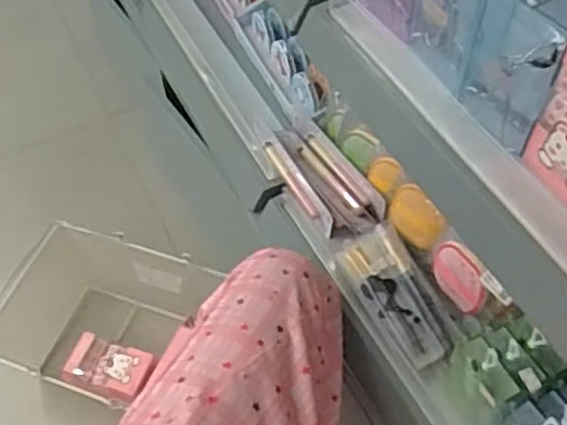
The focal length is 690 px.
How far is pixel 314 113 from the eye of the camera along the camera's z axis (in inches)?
34.22

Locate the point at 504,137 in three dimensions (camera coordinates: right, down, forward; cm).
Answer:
(18.0, -6.1, 56.2)

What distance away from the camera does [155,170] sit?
1351 mm

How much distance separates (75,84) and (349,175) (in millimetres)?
996

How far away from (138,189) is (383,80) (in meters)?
0.818

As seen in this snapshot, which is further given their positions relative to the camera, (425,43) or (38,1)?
(38,1)

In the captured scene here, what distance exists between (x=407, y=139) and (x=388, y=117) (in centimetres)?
2.9

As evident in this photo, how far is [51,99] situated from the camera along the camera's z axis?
1611 millimetres

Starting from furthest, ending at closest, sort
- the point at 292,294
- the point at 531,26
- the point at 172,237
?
the point at 172,237 > the point at 292,294 > the point at 531,26

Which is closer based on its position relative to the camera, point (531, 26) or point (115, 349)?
point (531, 26)

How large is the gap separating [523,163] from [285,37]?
1.542 ft

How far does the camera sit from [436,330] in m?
0.729

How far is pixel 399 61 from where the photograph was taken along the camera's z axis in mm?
632

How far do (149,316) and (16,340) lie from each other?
0.217 meters

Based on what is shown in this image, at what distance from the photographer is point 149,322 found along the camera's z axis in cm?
120.1

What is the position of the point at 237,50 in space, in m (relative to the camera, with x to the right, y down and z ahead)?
(-0.067, -0.238, 1.013)

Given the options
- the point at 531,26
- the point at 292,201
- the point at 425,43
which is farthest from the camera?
the point at 292,201

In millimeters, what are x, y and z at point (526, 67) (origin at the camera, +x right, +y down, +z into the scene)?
(178, -106, 506)

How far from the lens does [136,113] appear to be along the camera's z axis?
4.612ft

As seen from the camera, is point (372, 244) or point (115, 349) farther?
point (115, 349)

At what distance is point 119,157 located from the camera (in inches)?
55.83

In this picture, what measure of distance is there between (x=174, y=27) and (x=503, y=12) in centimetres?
60.6

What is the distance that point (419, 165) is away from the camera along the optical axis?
69.5cm
